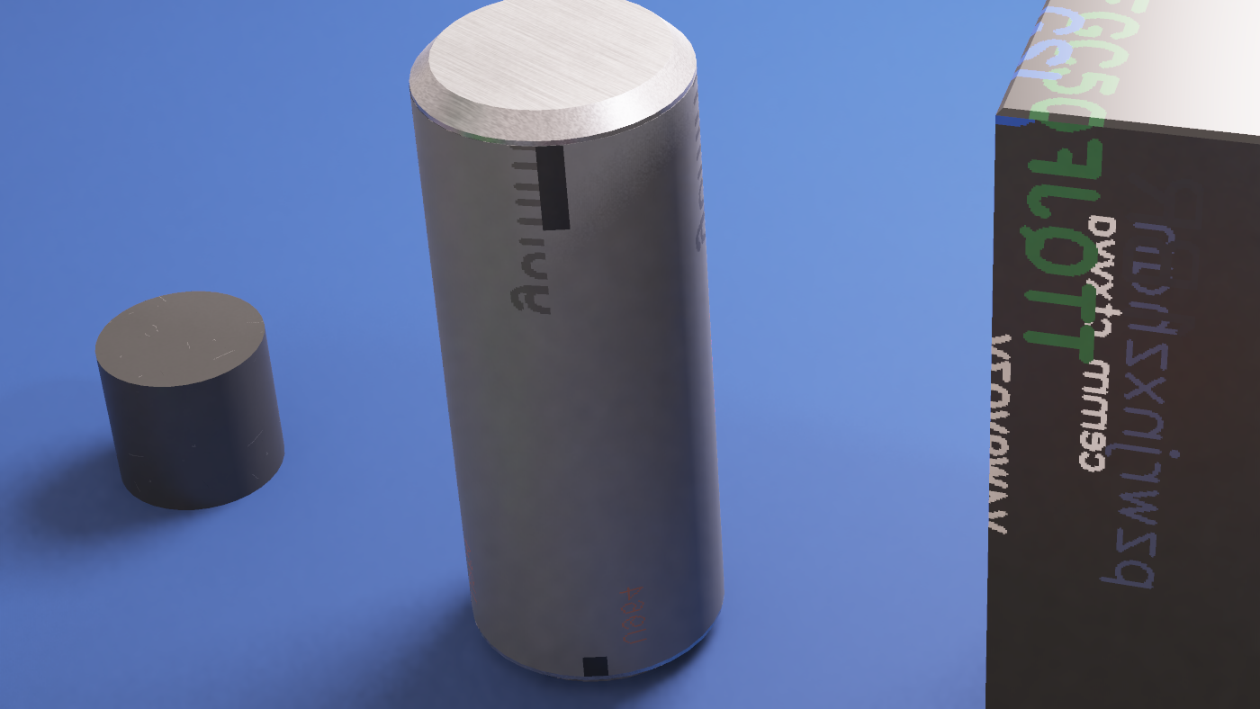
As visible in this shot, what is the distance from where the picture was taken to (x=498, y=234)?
0.50 meters

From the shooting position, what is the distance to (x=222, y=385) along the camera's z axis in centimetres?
60.3

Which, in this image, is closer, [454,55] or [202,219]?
[454,55]

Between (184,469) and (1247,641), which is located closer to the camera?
(1247,641)

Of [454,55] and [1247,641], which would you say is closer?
[1247,641]

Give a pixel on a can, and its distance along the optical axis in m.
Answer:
[574,329], 0.508 m

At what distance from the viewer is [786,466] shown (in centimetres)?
61.8

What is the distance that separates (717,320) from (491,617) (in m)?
0.13

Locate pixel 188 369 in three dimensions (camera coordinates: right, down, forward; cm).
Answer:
(-9.7, 0.3, 60.4)

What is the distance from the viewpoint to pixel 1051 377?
14.86 inches

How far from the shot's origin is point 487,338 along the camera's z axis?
51.5 centimetres

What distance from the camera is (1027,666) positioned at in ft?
1.34

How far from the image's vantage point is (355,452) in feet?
2.08

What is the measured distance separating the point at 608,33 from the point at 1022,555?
0.15m

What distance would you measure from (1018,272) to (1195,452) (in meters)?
0.04

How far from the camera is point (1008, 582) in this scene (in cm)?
40.0

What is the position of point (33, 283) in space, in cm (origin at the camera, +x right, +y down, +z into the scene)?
(-15.2, -1.8, 70.0)
